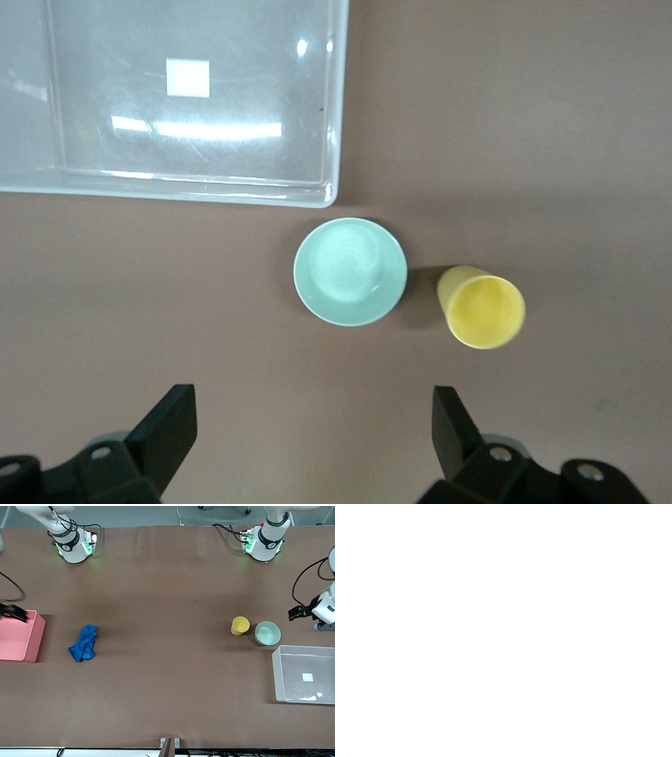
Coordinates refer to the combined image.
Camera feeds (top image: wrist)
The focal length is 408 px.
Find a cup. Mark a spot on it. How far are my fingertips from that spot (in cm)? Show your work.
Where the fingertips would meet: at (313, 410), depth: about 16.4 cm
Cup: at (482, 305), depth: about 44.3 cm
Forward = object depth - fingertip depth = 44.3 - 16.4 = 27.9 cm
Right of the fingertips: about 16.7 cm
Down from the fingertips: about -0.8 cm
Distance = sqrt(forward^2 + right^2 + down^2) = sqrt(27.9^2 + 16.7^2 + (-0.8)^2) = 32.5 cm
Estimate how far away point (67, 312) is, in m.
0.48
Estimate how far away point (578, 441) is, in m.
0.53
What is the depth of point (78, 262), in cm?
47.0
